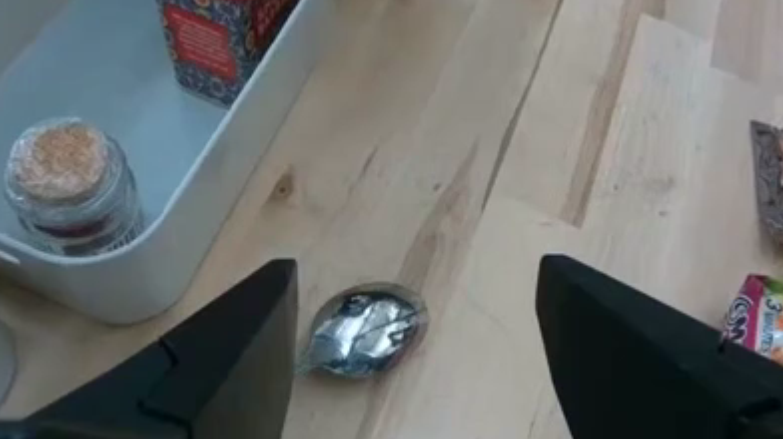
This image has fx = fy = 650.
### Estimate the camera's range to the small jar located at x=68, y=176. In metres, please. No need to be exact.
Maybe 0.20 metres.

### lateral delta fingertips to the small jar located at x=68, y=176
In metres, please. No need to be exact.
Best guess: 0.10 metres left.

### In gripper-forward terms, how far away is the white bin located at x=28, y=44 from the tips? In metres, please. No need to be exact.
Around 0.21 metres forward.

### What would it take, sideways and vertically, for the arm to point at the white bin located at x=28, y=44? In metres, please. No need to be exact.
It needs 0.17 metres left and 0.01 metres up.

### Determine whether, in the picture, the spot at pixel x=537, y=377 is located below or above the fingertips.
The spot at pixel x=537, y=377 appears below the fingertips in the picture.

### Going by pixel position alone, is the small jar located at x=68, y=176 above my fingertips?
Yes.

